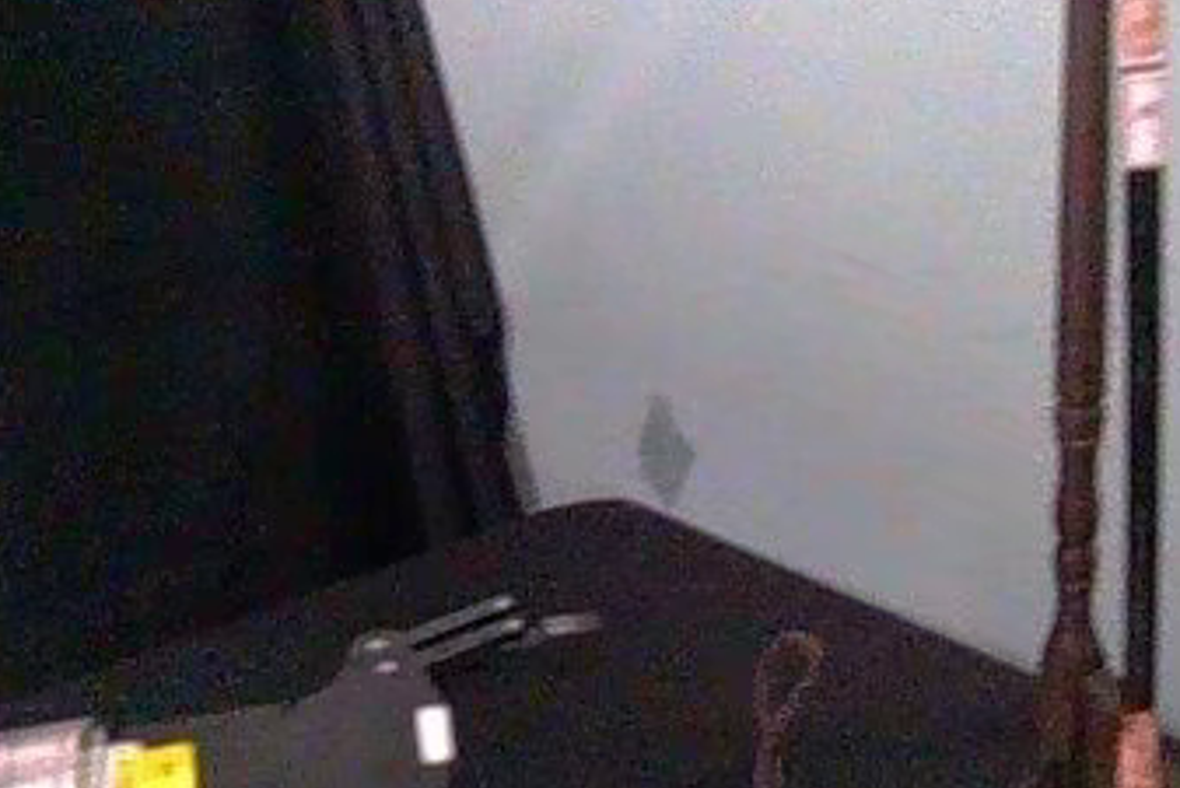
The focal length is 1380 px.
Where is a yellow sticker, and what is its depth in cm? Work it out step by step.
Position in the image: (148, 775)
Opposite edges: (110, 786), (197, 786)
Apparent span = 197 − 110 = 87 px
Real span ≈ 2.4 cm
Depth = focal length × real span / apparent span = 1380 × 2.4 / 87 = 38.1 cm
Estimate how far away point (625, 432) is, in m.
0.90
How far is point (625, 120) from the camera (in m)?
0.77
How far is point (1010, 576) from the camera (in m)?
0.64
